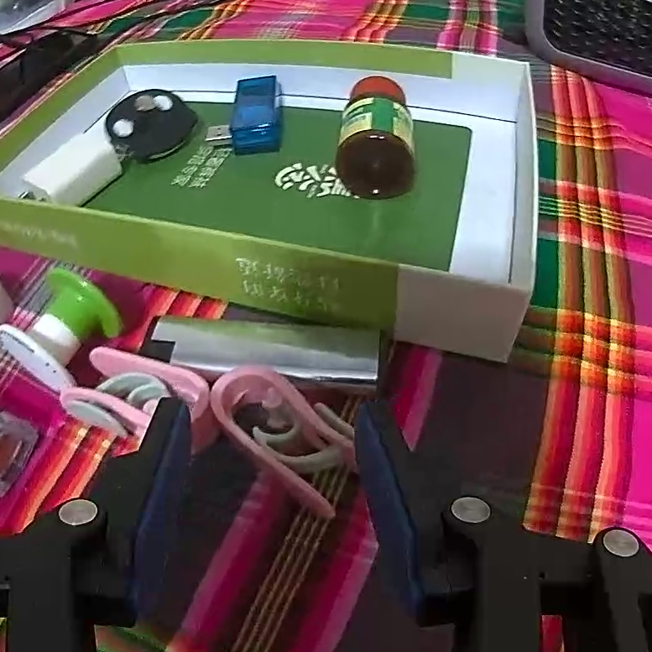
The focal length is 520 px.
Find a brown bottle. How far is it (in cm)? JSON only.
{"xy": [375, 140], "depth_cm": 18.5}
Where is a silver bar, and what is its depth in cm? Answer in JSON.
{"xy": [273, 358], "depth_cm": 15.5}
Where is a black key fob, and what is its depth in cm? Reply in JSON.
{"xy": [151, 123], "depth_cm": 24.7}
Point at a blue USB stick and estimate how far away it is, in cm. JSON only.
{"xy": [258, 115], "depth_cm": 23.6}
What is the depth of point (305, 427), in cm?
13.3
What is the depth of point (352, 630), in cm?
10.7
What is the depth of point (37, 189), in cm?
21.9
